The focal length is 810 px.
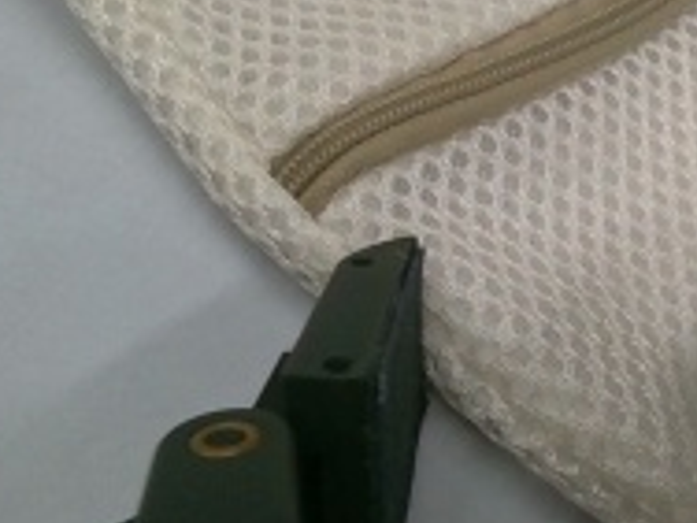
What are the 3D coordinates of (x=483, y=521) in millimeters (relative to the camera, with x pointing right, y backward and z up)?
(18, -103, -34)

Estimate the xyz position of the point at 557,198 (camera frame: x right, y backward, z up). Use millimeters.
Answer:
(28, -107, 9)

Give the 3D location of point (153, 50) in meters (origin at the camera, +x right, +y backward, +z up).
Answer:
(-0.026, -0.118, 0.029)

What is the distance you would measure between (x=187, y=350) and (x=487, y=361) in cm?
4.0

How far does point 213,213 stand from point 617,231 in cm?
5.6

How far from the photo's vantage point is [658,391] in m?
0.095

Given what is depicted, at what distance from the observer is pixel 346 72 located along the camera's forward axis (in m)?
0.120

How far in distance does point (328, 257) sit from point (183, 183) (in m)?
0.029

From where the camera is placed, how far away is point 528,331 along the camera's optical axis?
0.319ft

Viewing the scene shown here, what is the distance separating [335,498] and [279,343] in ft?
0.138

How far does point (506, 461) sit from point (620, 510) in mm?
16

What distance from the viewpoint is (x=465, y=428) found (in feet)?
0.321

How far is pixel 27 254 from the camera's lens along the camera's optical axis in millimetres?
115

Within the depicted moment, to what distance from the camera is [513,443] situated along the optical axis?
94mm

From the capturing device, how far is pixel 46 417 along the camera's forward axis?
0.107 m

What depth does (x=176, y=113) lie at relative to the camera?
11.6 cm

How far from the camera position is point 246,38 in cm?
12.2

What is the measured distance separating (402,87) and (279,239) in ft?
0.096
